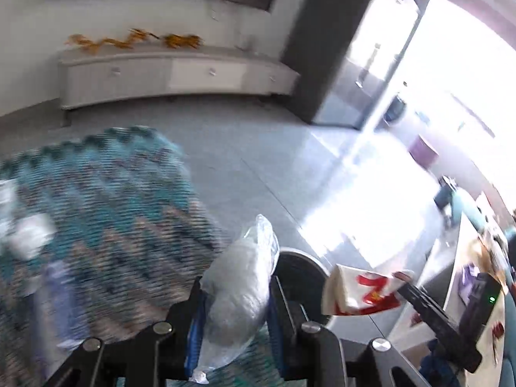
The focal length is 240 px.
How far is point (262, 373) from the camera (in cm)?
21.2
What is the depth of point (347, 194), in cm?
137.1
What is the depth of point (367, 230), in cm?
120.9
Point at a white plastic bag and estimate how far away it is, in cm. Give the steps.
Position in the image: (236, 282)
Edges: (207, 294), (267, 306)
Apparent size = sqrt((267 - 207)**2 + (306 - 294)**2) = 61 px
Real size ~ 2.6 cm
Distance = focal length * real size / apparent size = 240 * 2.6 / 61 = 10.2 cm
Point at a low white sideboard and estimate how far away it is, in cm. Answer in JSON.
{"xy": [112, 74], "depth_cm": 98.6}
